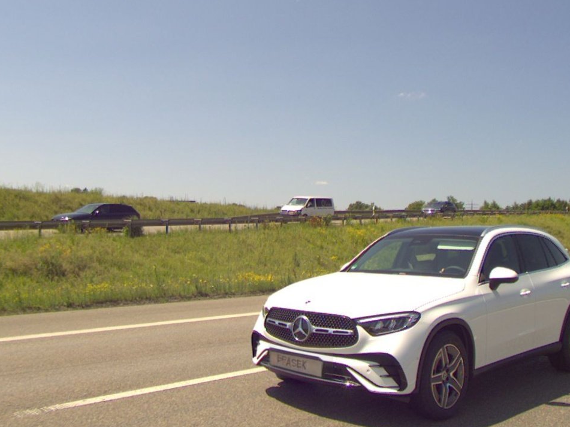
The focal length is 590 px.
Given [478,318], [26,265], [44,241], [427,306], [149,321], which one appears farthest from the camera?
[44,241]

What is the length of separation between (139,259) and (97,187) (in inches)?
826

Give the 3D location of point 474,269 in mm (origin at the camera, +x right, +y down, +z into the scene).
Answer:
(1808, 532, 5937)

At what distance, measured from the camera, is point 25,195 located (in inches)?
1381

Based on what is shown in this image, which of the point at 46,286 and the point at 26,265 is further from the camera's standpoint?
the point at 26,265

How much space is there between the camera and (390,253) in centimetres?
734

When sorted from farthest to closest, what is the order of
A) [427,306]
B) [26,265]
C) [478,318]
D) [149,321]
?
[26,265], [149,321], [478,318], [427,306]

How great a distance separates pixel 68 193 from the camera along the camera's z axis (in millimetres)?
37385

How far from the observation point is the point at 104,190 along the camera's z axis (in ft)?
132

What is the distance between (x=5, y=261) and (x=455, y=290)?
15.2 m

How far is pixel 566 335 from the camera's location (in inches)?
270

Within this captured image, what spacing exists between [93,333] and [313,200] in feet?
114

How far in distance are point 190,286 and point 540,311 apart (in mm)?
11732

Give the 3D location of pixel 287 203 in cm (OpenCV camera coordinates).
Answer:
(13, -66, 4288)

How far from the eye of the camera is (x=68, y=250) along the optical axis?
19279mm

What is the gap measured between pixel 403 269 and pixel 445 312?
4.39 feet

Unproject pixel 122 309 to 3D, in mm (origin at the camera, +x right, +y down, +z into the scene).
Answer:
(-3389, 1931, 12048)

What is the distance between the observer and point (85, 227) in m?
22.6

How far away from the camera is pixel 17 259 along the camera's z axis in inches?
676

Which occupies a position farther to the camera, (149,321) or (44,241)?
(44,241)

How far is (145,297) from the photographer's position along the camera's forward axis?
14.1 m

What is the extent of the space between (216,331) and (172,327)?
89cm
